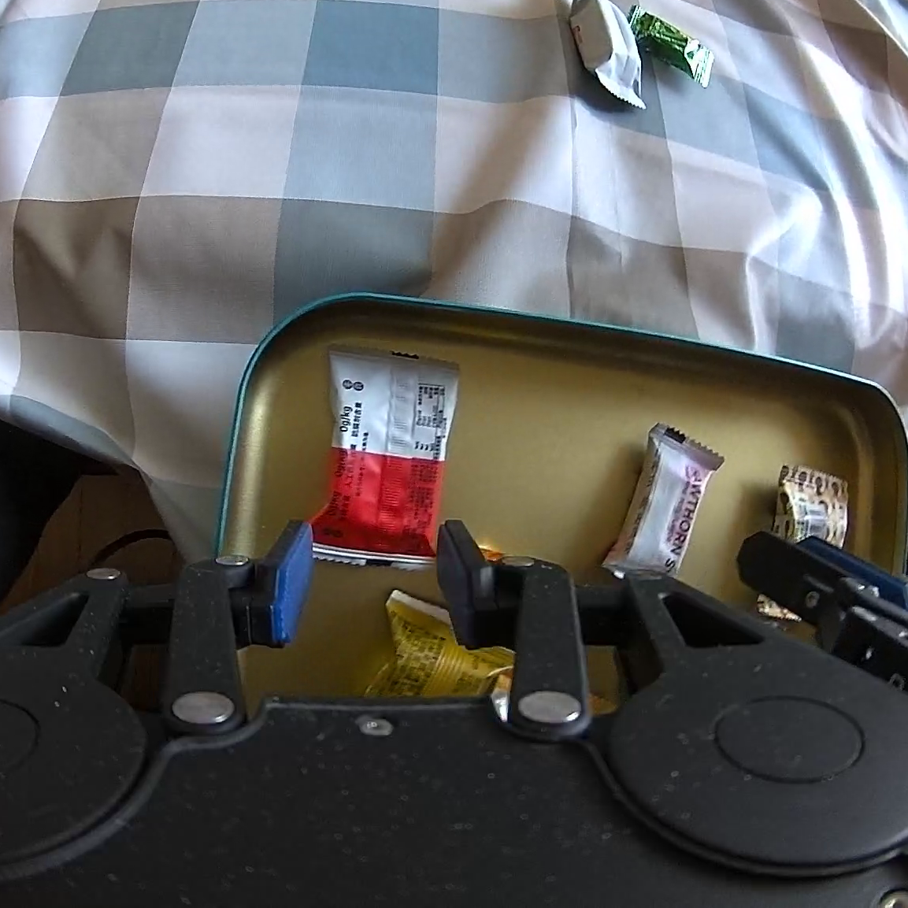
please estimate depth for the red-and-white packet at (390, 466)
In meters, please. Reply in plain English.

It's 0.199 m away.

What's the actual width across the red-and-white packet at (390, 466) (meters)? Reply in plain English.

0.040 m or so.

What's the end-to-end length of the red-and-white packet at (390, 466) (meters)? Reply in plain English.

0.074 m.

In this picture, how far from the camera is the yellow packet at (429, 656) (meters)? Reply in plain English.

About 0.182 m.

